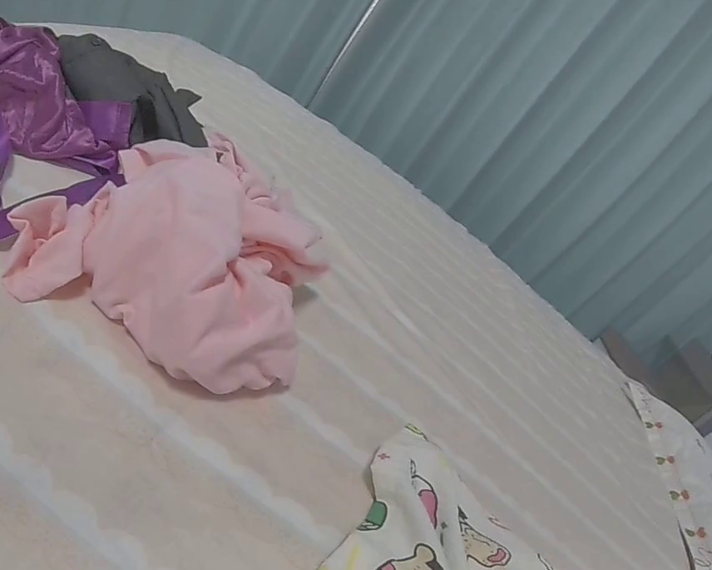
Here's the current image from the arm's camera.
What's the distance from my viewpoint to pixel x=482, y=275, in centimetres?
I'd say 89.0 centimetres.
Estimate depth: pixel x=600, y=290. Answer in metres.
Roughly 1.448 metres.
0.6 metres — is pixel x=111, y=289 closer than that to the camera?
yes
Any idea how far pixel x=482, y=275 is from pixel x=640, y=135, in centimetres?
About 85.2 centimetres, straight-line.
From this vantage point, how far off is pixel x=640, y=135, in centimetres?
Somewhere near 124.1 centimetres.
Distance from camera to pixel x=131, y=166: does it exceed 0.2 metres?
yes
